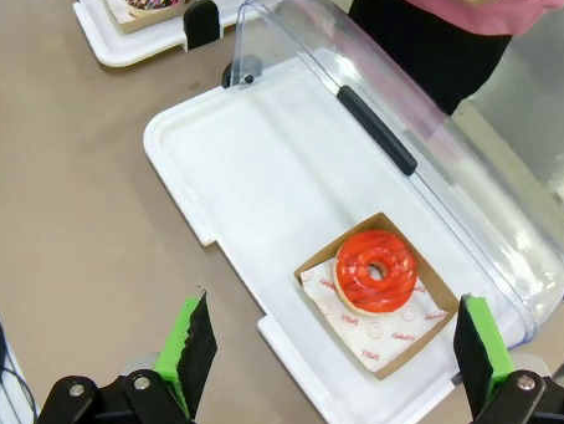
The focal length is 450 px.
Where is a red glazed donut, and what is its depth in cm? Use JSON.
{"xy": [380, 250], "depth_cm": 47.8}
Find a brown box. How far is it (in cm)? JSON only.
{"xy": [441, 294], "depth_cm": 48.4}
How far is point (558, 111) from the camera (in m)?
2.135
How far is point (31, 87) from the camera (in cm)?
54.3
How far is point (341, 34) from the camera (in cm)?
42.8
